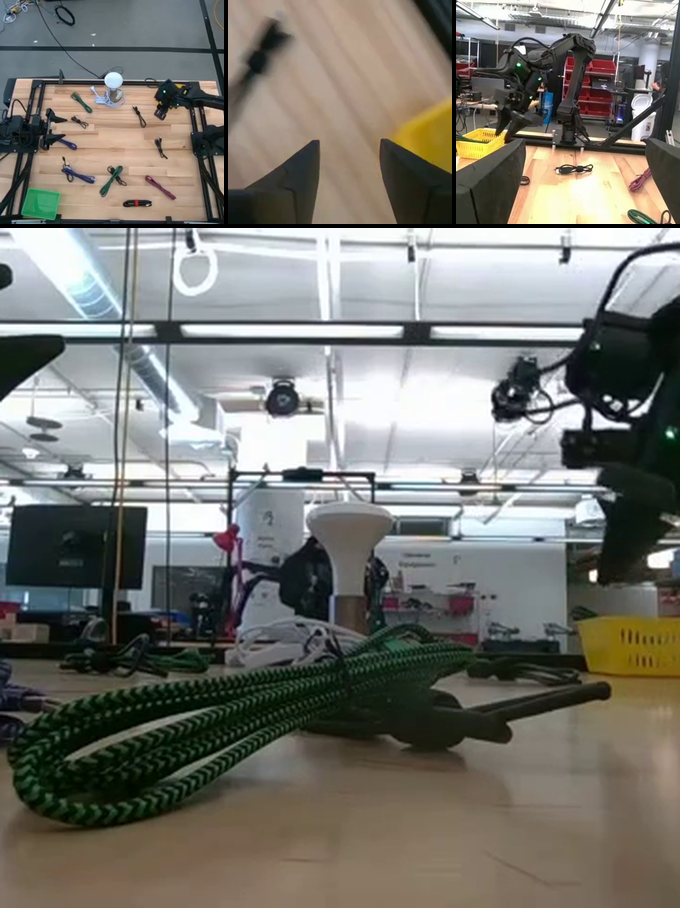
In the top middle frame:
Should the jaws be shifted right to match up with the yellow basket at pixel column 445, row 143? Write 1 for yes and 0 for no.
1
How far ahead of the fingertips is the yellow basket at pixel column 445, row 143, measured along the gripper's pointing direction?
About 91 millimetres along the axis.
